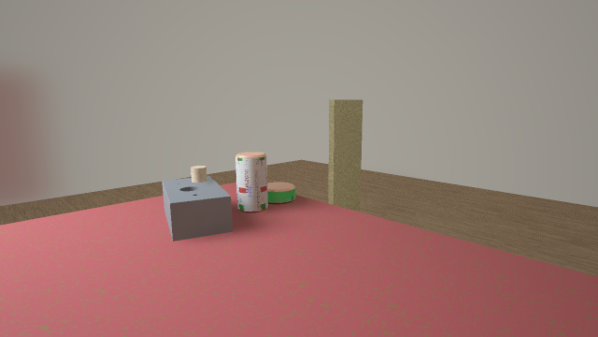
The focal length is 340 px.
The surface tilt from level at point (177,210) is 90°.
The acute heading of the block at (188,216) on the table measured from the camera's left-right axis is 65°.
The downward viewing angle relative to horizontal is 10°.
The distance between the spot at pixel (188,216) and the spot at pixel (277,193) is 243 millimetres.
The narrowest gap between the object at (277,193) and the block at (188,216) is 109 millimetres.
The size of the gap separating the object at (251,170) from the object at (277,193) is 12 millimetres.
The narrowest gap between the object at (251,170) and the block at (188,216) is 42 millimetres.
